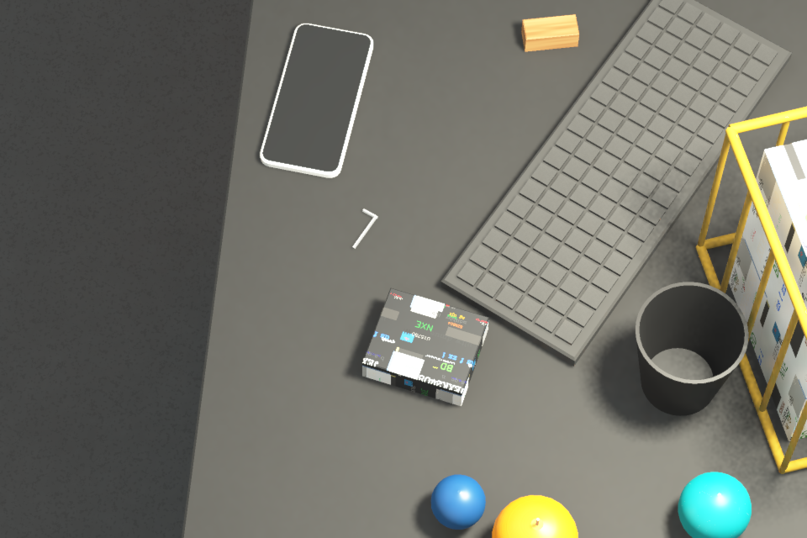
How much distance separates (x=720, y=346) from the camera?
72.29 inches

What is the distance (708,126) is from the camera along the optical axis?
195.5 centimetres

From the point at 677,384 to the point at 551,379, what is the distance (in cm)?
12.9

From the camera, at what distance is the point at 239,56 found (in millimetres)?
2831

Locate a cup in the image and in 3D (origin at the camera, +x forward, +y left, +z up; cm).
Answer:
[688,345], at (186.8, -23.2, -6.3)

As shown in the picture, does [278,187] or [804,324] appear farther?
[278,187]

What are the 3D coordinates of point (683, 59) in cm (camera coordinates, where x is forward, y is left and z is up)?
(198.7, -24.3, 18.2)

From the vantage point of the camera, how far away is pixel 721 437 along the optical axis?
1.841m

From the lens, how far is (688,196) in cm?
192.8

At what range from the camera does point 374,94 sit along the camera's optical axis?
198.8 centimetres

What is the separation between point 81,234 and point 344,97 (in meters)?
0.815

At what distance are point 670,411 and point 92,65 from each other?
1205 millimetres

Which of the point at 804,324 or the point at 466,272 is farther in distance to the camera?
the point at 466,272

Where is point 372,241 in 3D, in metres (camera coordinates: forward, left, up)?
(1.921, 0.026, 0.023)

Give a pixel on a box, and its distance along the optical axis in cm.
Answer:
[425,346], 184.6 cm

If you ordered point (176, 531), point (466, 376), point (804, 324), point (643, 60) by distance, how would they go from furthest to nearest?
point (176, 531) → point (643, 60) → point (466, 376) → point (804, 324)

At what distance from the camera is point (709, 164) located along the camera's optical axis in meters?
1.942

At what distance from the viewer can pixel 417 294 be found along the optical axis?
1898 millimetres

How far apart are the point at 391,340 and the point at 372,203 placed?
0.476 feet
